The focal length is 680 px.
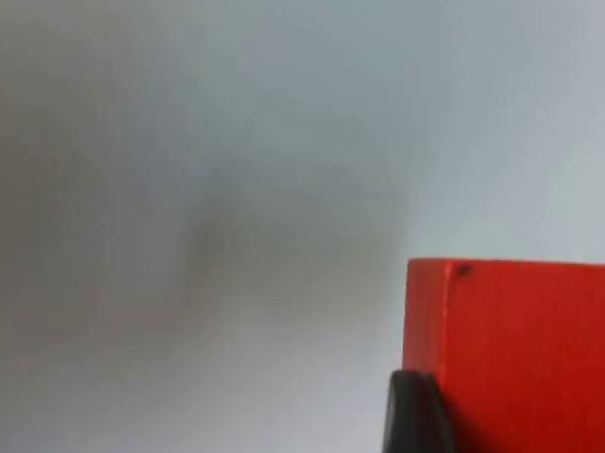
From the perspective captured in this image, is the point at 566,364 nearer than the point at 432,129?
Yes

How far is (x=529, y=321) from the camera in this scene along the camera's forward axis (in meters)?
0.10

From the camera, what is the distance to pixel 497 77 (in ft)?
0.88

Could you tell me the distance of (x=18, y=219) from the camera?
0.620 ft

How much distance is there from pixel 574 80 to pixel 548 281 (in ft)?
0.69

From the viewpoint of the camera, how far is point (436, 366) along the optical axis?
0.11 meters

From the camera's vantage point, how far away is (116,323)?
19.8 cm

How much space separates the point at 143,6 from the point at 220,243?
7.6 cm

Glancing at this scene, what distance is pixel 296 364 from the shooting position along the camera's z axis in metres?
0.22

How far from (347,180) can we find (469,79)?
0.226 ft

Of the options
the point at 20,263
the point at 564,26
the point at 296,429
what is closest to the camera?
the point at 20,263

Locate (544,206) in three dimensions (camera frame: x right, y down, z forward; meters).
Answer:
(0.098, -0.008, 0.274)

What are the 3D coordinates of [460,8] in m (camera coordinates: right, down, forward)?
(0.061, -0.084, 0.263)

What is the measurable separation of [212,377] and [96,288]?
0.04 m

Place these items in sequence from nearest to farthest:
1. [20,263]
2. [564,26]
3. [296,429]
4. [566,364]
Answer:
[566,364] < [20,263] < [296,429] < [564,26]

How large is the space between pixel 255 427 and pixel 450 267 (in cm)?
12.7

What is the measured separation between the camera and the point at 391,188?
24.3cm

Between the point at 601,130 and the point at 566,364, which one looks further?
the point at 601,130

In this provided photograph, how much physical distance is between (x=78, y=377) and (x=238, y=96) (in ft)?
0.32

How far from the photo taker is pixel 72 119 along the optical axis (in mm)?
198

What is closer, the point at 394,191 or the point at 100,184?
the point at 100,184

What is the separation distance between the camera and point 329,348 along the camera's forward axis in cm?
22.7

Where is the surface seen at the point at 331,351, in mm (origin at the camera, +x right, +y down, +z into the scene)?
(10, 42, 227)
